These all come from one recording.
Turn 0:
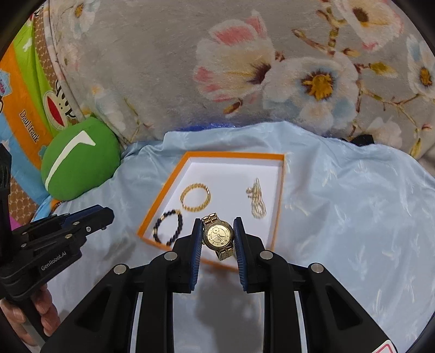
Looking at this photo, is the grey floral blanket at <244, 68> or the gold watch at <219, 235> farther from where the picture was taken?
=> grey floral blanket
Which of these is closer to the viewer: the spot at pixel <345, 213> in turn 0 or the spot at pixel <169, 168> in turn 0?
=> spot at pixel <345, 213> in turn 0
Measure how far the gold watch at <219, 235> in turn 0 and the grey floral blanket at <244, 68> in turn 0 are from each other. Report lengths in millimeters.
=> 304
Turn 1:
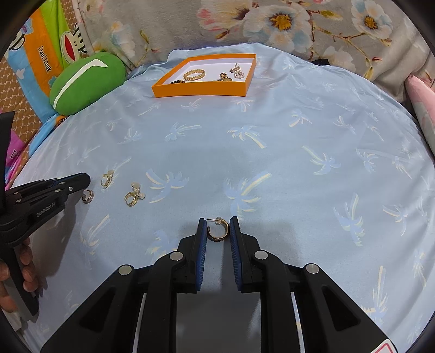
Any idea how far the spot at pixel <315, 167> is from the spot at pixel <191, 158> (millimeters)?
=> 136
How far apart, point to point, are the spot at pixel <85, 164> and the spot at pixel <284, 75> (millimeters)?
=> 439
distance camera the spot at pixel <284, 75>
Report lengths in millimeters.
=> 313
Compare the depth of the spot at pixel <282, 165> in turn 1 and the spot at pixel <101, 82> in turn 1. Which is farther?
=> spot at pixel <101, 82> in turn 1
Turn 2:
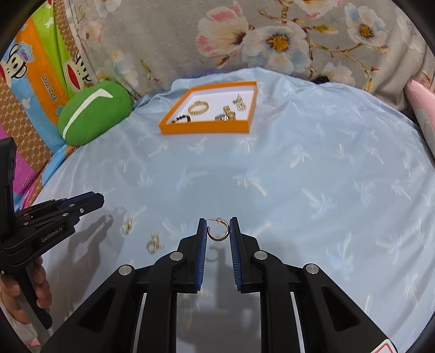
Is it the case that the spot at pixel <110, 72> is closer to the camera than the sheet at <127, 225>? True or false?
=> false
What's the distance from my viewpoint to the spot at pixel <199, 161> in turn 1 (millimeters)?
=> 178
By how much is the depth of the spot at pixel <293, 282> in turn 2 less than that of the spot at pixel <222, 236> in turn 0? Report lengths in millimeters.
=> 53
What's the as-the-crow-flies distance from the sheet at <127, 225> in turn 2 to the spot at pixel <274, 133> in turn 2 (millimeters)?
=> 290
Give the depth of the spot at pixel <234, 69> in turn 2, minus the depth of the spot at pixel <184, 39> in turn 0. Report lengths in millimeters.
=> 237
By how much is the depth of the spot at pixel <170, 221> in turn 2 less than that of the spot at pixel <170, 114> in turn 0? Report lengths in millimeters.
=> 208
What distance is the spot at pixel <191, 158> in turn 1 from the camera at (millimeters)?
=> 182
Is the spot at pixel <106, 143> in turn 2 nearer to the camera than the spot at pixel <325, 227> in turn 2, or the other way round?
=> spot at pixel <325, 227> in turn 2
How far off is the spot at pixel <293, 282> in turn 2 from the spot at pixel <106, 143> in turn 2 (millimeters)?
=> 558
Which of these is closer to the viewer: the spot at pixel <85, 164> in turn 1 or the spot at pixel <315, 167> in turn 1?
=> spot at pixel <315, 167> in turn 1
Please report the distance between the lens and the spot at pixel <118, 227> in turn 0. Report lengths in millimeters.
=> 292
